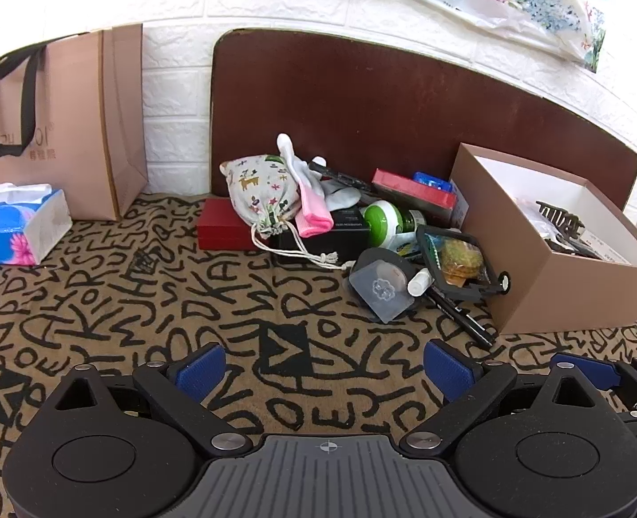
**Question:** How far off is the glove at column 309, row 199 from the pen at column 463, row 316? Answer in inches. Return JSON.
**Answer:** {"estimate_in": 7.9}

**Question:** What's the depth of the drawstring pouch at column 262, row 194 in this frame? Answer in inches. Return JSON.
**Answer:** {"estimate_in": 13.0}

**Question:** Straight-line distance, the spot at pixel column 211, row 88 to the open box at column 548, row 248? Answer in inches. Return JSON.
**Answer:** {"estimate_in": 18.0}

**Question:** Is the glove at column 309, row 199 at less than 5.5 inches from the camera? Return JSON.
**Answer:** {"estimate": false}

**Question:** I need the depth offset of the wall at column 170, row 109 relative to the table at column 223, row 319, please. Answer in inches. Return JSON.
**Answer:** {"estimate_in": 5.1}

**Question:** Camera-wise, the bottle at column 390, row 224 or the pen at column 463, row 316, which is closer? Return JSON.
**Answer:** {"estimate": "pen"}

